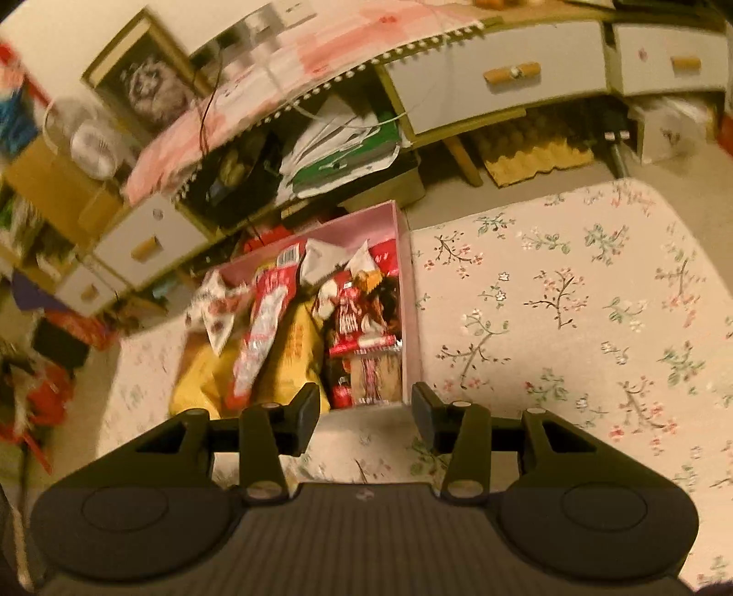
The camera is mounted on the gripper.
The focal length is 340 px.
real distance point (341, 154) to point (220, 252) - 43.5 cm
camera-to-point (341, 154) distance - 62.0 cm
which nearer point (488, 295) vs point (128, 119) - point (488, 295)
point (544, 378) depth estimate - 21.2 cm
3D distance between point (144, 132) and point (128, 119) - 6.9 cm
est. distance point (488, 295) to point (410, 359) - 9.0 cm
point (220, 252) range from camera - 84.7 cm
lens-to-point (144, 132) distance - 73.2 cm
